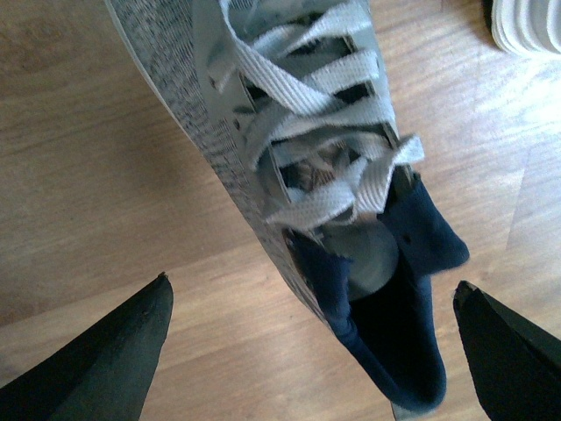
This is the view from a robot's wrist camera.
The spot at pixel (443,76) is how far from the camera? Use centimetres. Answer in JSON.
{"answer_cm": 21.1}
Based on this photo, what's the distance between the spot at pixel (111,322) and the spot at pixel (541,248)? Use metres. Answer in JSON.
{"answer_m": 0.392}
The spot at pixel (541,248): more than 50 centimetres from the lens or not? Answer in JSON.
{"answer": false}
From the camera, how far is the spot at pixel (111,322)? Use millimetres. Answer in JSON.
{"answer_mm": 76}
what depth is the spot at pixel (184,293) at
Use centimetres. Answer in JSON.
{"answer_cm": 26.1}
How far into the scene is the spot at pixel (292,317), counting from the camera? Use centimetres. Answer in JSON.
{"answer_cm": 30.8}
